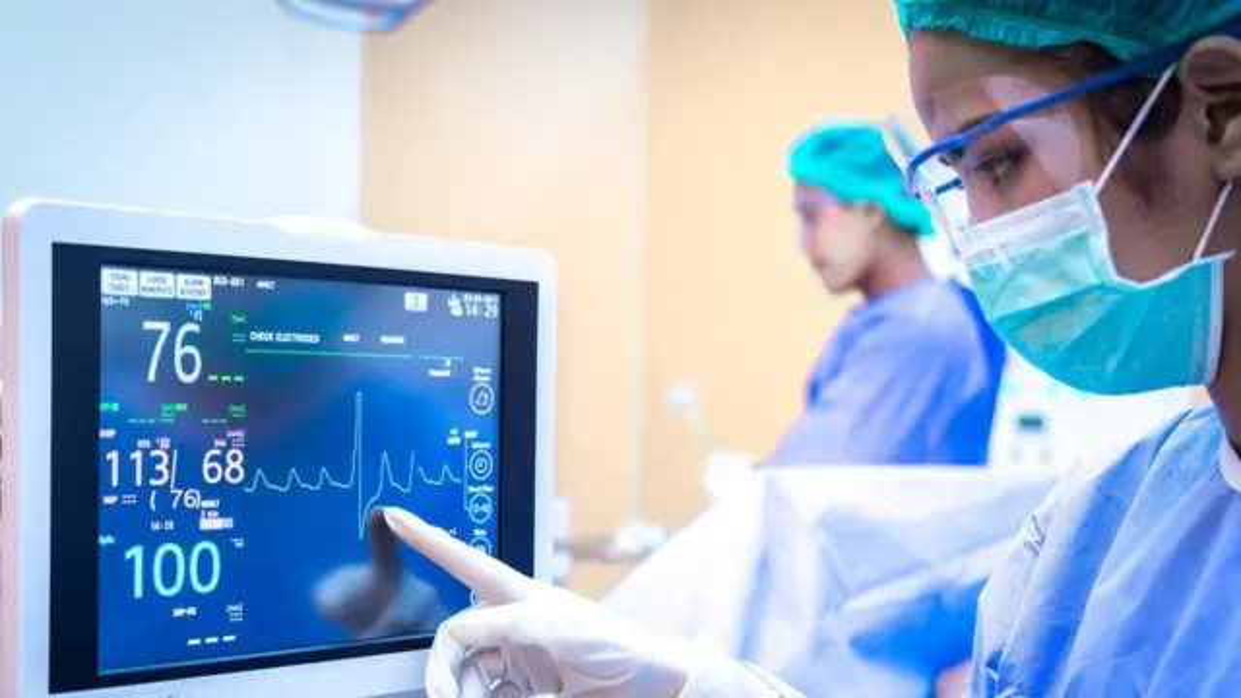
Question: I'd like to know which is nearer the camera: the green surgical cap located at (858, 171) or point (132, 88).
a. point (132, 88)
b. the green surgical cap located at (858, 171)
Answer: a.

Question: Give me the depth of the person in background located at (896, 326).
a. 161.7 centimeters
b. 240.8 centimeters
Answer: b.

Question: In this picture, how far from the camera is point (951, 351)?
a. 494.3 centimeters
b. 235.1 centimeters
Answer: b.

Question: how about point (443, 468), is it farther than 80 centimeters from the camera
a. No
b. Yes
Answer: b.

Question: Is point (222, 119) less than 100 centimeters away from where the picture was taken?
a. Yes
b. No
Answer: b.

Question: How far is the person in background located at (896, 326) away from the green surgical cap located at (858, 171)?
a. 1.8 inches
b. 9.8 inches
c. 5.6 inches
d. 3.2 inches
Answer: b.

